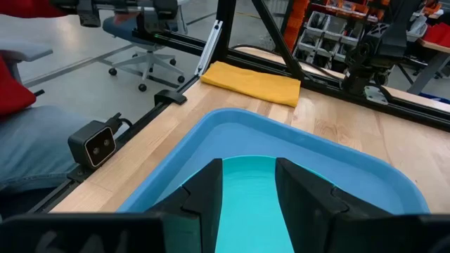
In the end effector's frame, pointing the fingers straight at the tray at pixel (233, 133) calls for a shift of 2 mm right and 96 mm down.
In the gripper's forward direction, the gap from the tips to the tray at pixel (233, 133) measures 278 mm.
